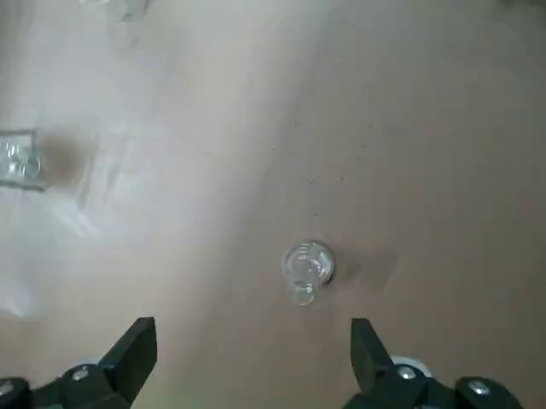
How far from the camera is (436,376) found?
0.56 meters

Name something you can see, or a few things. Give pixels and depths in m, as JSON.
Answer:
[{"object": "flask", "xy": [307, 271], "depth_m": 0.577}]

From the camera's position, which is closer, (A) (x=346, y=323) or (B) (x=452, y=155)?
(B) (x=452, y=155)

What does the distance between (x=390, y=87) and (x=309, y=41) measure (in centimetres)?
15.4

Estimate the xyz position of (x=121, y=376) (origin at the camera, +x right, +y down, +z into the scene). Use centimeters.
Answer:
(-5.1, 5.7, 10.9)

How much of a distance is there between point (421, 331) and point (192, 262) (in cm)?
41.8

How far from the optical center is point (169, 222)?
1.986ft

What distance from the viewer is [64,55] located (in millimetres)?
609

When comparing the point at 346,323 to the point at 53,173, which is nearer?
the point at 346,323

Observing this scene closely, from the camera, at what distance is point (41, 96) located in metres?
0.62

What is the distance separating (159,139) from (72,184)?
0.20m

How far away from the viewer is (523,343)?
21.17 inches

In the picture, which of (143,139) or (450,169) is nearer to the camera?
(450,169)

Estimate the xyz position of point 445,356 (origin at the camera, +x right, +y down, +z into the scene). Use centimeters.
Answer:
(29.1, 25.7, 55.7)

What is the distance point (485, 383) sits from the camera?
0.289ft

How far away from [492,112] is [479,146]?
0.06 m

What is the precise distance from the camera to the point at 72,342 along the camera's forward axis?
0.65 m

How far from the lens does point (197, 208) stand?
1.954 feet
